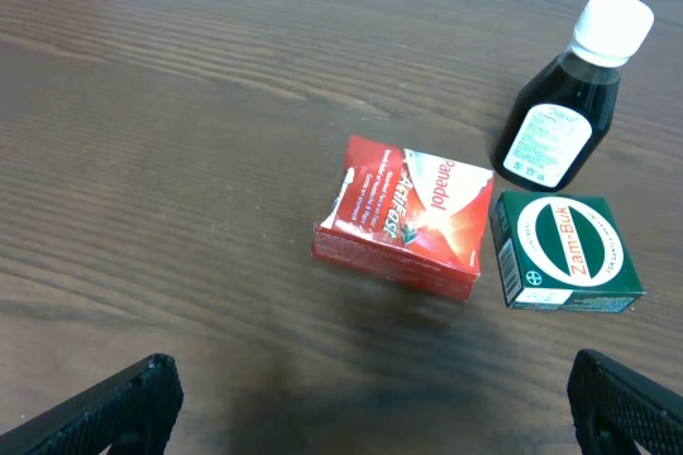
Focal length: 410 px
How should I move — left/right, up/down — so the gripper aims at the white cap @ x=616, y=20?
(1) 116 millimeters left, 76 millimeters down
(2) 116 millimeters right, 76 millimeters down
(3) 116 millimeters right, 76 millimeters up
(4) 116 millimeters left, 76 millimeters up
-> 3
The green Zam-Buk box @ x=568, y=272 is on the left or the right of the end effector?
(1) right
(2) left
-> 1
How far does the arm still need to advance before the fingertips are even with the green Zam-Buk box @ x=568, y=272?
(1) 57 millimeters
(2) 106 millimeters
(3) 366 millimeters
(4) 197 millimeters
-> 2
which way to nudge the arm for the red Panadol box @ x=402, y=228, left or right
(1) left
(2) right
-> 2
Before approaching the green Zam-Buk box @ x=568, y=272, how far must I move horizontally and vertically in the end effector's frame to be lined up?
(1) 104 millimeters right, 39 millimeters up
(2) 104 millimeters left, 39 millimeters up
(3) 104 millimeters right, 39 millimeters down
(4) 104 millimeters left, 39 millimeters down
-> 3
